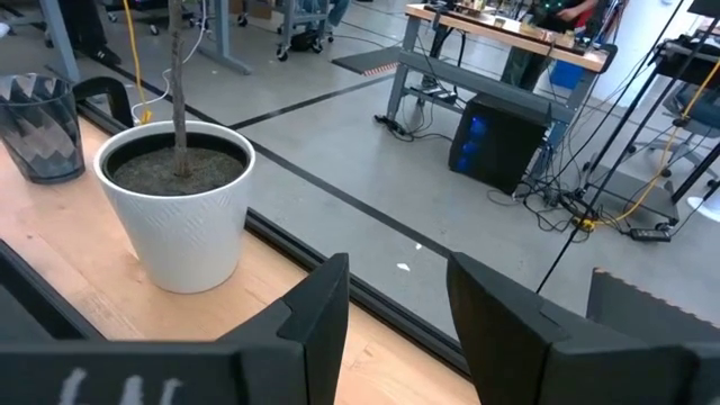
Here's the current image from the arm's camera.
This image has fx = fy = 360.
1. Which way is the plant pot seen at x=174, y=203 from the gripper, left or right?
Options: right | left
left
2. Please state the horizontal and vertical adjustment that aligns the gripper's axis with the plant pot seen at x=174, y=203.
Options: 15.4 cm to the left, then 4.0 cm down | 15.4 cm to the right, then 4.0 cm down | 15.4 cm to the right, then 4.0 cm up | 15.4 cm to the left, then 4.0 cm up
15.4 cm to the left, then 4.0 cm down
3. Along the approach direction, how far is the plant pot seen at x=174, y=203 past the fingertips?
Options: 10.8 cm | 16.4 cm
16.4 cm
